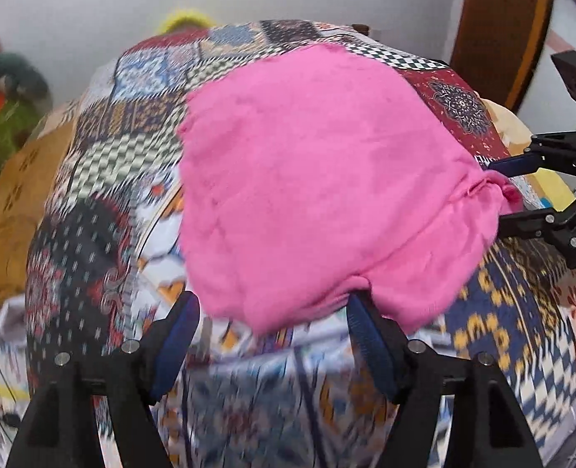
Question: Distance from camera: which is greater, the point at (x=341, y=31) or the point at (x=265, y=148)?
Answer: the point at (x=341, y=31)

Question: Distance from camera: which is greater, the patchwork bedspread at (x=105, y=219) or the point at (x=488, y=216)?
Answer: the patchwork bedspread at (x=105, y=219)

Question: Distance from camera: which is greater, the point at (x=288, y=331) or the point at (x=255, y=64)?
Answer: the point at (x=255, y=64)

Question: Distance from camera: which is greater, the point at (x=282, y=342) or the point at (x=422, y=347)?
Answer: the point at (x=282, y=342)

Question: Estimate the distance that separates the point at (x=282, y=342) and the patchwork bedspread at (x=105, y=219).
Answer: 22.8 centimetres

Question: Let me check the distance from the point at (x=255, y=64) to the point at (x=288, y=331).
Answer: 34.6 centimetres

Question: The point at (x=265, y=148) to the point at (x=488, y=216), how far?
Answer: 17.9 centimetres

